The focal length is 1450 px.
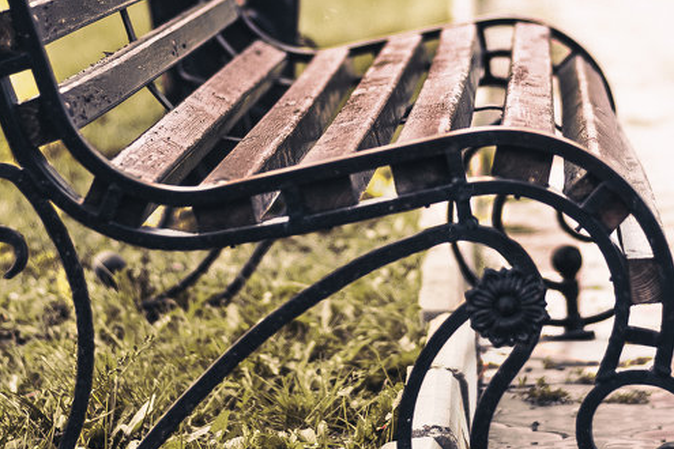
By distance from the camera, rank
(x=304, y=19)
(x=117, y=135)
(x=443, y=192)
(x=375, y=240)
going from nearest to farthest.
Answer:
(x=443, y=192), (x=375, y=240), (x=117, y=135), (x=304, y=19)

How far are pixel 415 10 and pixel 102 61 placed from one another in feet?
17.7

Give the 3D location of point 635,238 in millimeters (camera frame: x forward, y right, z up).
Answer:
(2547, 525, -26)

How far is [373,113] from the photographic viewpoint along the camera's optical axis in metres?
2.30

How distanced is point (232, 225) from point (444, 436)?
1.96 feet

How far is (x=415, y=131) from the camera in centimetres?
208

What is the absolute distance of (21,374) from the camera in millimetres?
3030

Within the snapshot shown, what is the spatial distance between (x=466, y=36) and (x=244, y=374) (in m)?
0.84

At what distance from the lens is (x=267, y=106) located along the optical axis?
2.97 metres

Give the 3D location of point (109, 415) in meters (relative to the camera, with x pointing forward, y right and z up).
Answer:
(2.72, -0.41, -0.35)

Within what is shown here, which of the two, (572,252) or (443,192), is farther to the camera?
(572,252)

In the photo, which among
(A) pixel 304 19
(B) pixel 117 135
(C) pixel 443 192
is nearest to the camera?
(C) pixel 443 192

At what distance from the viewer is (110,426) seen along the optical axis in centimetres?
273

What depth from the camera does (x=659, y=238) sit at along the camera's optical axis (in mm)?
1966

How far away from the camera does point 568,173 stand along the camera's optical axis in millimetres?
2148

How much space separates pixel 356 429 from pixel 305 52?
1041 mm

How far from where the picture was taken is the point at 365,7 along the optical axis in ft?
25.7

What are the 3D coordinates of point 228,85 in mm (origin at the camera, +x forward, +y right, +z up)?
(2784, -208, 267)

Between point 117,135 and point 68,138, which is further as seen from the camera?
point 117,135

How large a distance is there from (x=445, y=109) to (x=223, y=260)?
1692 mm

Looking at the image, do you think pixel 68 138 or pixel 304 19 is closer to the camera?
pixel 68 138

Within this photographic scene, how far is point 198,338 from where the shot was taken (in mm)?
3090

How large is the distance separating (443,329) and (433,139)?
0.26 meters
